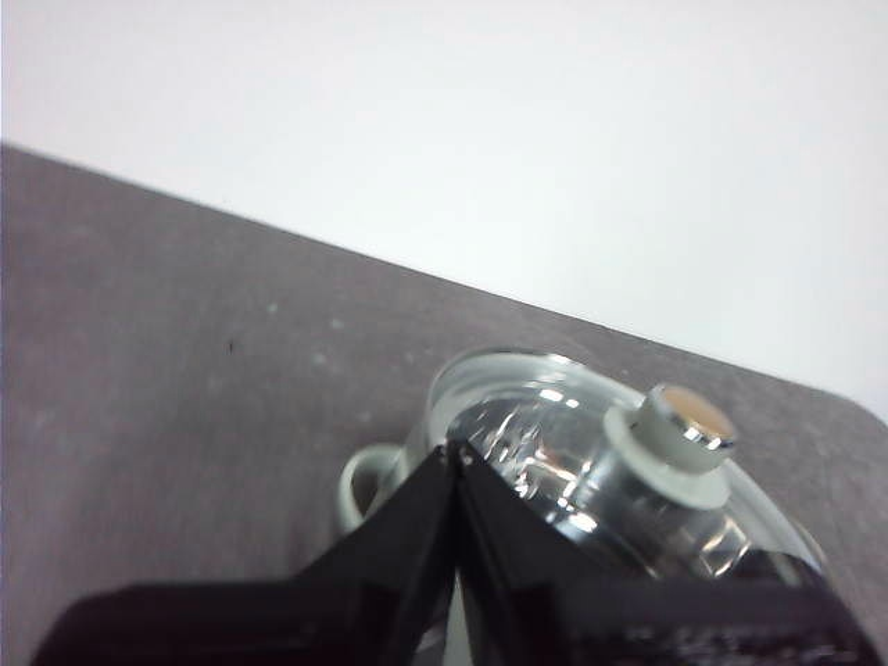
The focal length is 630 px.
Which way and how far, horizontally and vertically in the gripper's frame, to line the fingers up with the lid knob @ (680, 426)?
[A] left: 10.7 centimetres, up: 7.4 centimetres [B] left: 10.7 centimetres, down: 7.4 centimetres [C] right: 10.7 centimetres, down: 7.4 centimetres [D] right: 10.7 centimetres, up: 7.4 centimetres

[C]

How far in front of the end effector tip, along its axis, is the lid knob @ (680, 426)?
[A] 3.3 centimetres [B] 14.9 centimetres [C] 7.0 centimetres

[B]

